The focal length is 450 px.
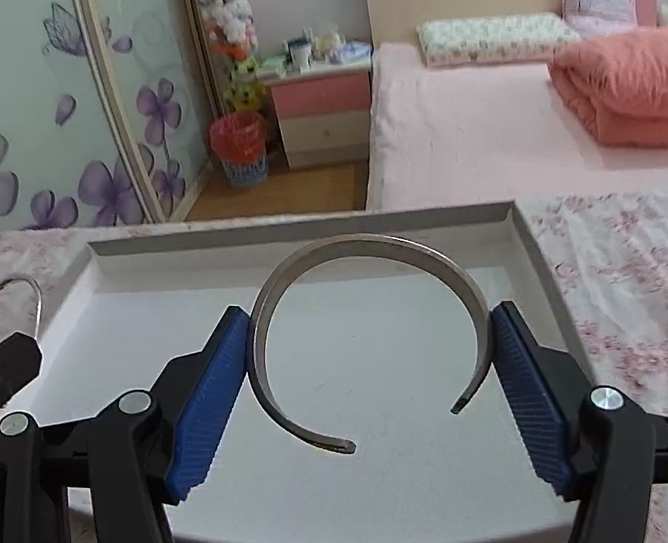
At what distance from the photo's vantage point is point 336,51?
1823 mm

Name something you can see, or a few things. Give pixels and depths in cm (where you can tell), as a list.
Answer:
- wide open silver cuff (372, 243): 13.2 cm
- bangle (7, 288)

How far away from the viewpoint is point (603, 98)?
2.865 feet

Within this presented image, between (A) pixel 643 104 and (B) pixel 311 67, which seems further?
(B) pixel 311 67

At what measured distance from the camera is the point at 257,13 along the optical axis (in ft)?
6.23

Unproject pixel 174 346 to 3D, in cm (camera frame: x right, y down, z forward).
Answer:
(-10.1, 5.0, 27.0)

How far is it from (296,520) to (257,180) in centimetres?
192.8

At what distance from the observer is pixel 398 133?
1.17m

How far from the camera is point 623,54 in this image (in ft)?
2.77

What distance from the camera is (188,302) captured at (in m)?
0.30

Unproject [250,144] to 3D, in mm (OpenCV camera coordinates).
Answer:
(-376, -550, 1899)

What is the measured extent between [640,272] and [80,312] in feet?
1.30

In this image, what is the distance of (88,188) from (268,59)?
1.16m

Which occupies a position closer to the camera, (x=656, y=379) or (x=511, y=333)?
(x=511, y=333)

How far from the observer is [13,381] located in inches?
4.94

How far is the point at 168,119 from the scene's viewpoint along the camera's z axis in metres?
1.77

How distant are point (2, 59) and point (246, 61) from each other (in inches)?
48.25

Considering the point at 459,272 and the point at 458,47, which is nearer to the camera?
the point at 459,272
